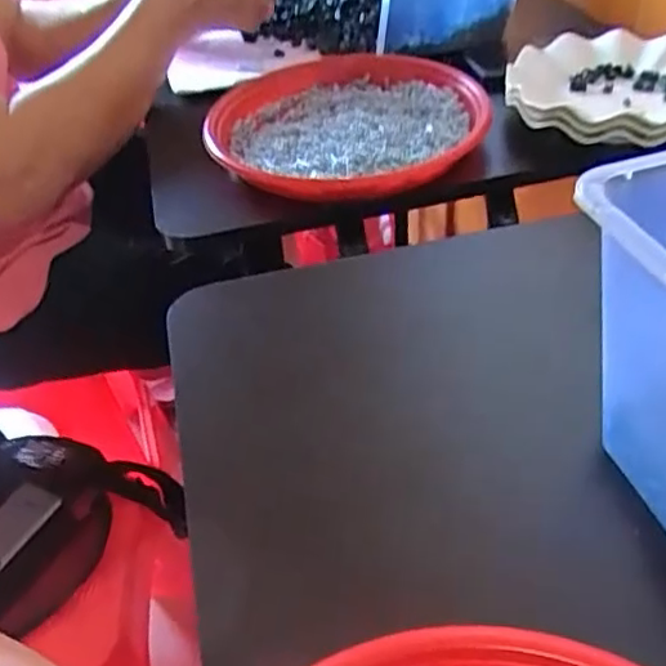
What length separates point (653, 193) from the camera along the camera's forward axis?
328mm

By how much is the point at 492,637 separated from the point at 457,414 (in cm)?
30.0

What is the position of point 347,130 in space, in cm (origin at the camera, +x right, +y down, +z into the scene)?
(1.2, -17.3, 64.1)

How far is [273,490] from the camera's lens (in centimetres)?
63.3

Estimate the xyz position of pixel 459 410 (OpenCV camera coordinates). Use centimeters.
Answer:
(9.8, 6.0, 57.3)

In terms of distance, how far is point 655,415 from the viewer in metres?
0.336

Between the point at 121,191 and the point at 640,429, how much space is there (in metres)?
0.730

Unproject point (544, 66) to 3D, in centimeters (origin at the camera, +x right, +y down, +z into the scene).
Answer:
(20.0, -25.2, 70.9)

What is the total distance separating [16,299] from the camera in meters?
0.879

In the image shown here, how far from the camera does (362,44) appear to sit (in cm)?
80.2

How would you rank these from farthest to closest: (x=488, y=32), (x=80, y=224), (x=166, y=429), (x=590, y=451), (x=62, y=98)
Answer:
(x=166, y=429), (x=80, y=224), (x=488, y=32), (x=62, y=98), (x=590, y=451)

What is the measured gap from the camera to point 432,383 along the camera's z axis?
570 millimetres

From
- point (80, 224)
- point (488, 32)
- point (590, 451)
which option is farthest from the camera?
point (80, 224)

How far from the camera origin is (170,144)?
736 millimetres

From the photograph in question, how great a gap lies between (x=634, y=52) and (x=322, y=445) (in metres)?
0.468

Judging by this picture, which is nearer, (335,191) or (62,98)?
(335,191)

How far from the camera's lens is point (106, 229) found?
98.2 cm

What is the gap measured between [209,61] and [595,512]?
61.1 cm

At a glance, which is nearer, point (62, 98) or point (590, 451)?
point (590, 451)

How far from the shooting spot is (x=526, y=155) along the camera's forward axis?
0.608 meters

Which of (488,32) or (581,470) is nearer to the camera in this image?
(581,470)

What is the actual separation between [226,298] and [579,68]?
1.365 feet

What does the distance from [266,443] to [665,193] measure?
1.244ft
